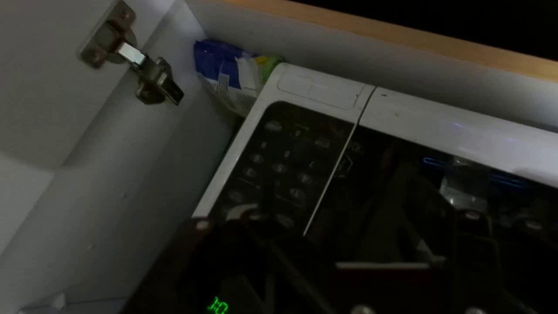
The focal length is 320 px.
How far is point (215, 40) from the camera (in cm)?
37.3
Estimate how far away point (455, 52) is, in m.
0.235
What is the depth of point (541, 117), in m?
0.249
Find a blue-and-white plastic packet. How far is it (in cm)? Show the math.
Pixel: (230, 72)
Endpoints: (224, 106), (239, 48)
Size in the image = √((239 − 224)² + (106 − 48)²) = 60 px
True size ≈ 7.3 cm
Depth = focal length × true size ÷ size in the image = 320 × 7.3 ÷ 60 = 38.9 cm
